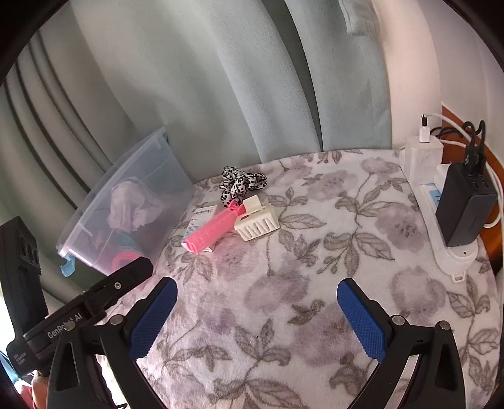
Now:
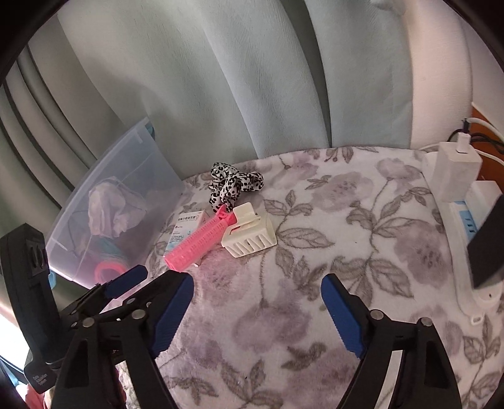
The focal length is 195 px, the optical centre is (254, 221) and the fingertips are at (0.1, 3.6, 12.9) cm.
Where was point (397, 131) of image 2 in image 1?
[378, 134]
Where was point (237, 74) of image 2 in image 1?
[244, 91]
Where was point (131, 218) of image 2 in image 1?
[149, 213]
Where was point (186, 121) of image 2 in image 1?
[199, 131]
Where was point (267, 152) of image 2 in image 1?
[269, 157]
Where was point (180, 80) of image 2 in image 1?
[195, 95]
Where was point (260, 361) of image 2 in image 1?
[269, 320]
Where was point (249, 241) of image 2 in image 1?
[257, 224]
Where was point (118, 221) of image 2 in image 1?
[138, 215]
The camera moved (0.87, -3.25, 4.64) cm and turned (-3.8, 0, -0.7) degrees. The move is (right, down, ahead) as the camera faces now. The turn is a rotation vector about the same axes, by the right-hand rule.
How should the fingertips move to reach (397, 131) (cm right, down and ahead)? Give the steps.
Match in image 1: (378, 134)
Lens distortion: too large to triangulate
Estimated depth ~ 19.7 cm
Right of the camera ~ 20.0 cm
Down from the camera ~ -12.7 cm
From the fingertips = (right, down, depth) - fingertips = (20.0, -12.7, 19.7) - (0.1, 3.6, 12.9) = (19.9, -16.3, 6.8) cm
If I closed now, would that point be between the fingertips? no
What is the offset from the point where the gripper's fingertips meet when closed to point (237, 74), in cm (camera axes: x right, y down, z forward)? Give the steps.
Match in image 1: (244, 91)
Lens distortion: too large to triangulate
Estimated depth ~ 17.1 cm
Right of the camera ~ -2.0 cm
Down from the camera ~ -16.4 cm
From the fingertips = (right, down, depth) - fingertips = (-2.0, -16.4, 17.1) - (0.1, 3.6, 12.9) = (-2.1, -20.0, 4.2) cm
If I closed now, would that point be between the fingertips? no
